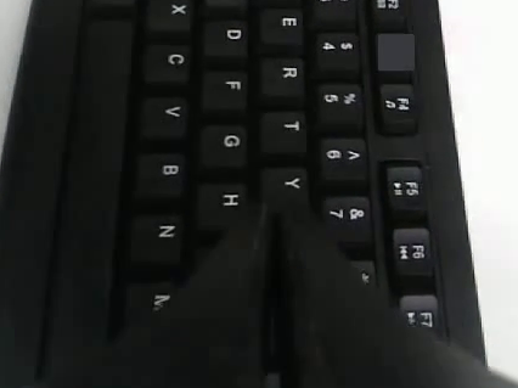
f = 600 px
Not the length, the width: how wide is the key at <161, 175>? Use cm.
Somewhere near 1.4 centimeters.
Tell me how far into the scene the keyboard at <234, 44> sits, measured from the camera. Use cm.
Close to 20.0 centimeters.
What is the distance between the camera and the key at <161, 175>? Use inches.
Maybe 7.2 inches.
